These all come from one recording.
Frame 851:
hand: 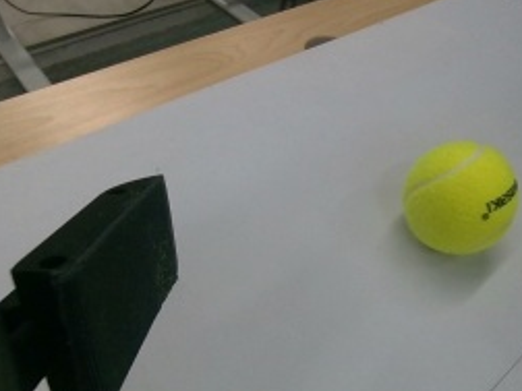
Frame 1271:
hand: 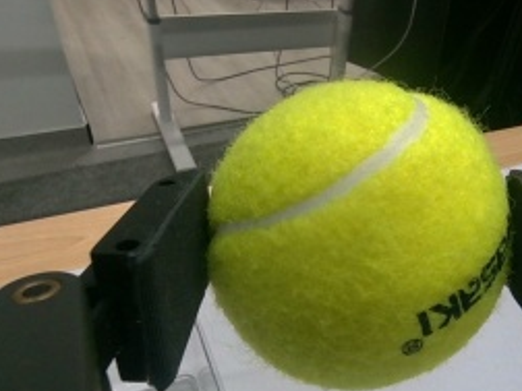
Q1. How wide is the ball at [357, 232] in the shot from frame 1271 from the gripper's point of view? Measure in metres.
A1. 0.053

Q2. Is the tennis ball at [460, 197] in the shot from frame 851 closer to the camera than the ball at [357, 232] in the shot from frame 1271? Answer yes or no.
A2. no

